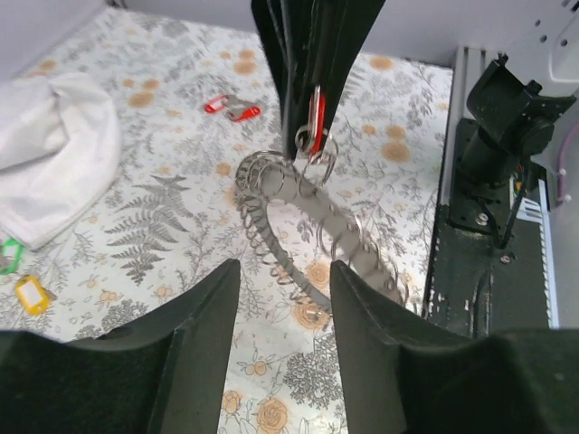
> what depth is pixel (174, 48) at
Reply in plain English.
0.643 m, roughly.
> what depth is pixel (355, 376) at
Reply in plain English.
0.097 m, roughly.
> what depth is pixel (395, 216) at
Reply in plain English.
0.433 m, roughly.
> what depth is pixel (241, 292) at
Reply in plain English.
0.378 m, roughly.
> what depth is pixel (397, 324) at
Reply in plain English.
0.082 m, roughly.
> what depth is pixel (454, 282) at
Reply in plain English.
0.383 m, roughly.
